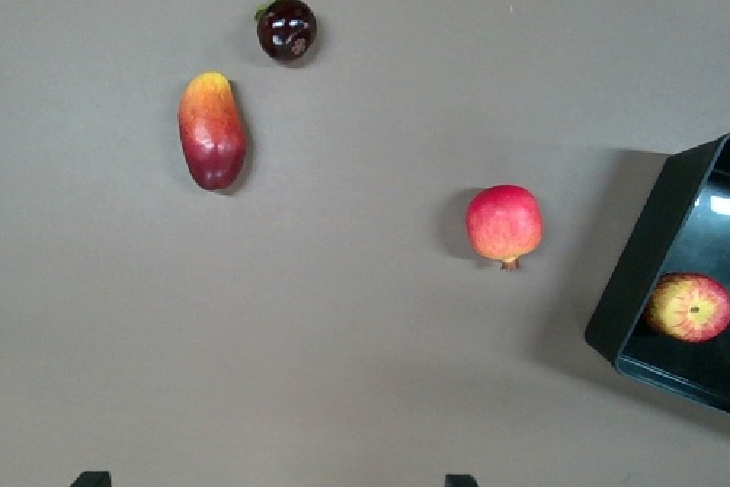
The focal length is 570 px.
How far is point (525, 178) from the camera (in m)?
0.612
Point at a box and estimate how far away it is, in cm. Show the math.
Position in the image: (707, 215)
Edges: (679, 154), (679, 393)
Apparent size = 393 - 154 = 239 px
Physical size ~ 26.3 cm
Distance = focal length * physical size / apparent size = 570 * 26.3 / 239 = 62.7 cm
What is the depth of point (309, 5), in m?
0.601
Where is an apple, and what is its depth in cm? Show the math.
Position in the image: (691, 310)
Edges: (678, 340), (703, 274)
Apparent size = sqrt((703 - 678)**2 + (340 - 274)**2) = 71 px
Physical size ~ 6.9 cm
Distance = focal length * physical size / apparent size = 570 * 6.9 / 71 = 55.4 cm
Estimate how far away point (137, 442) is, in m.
0.689
